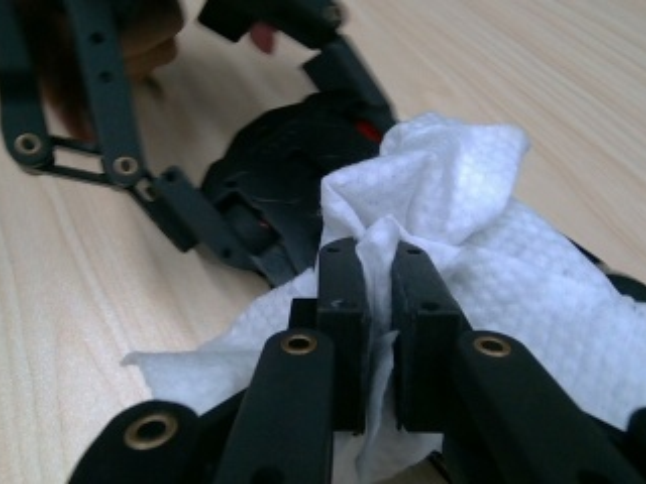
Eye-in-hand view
Camera-to-wipe at (x=461, y=202) range?
=> 0.100 m
Range to the point at (x=554, y=69)?
=> 0.222 m
Tell me the distance between the point at (x=158, y=263) and the wipe at (x=461, y=202).
=> 0.109 m
Please tell me the depth of the point at (x=277, y=27) as seen from the camera.
=> 0.146 m
Give me the range from the camera to the point at (x=45, y=150).
=> 0.112 m
How far is the point at (x=358, y=337) from me, looking through this camera?
=> 0.071 m
What's the depth of the point at (x=158, y=263) in this frame?
=> 0.158 m
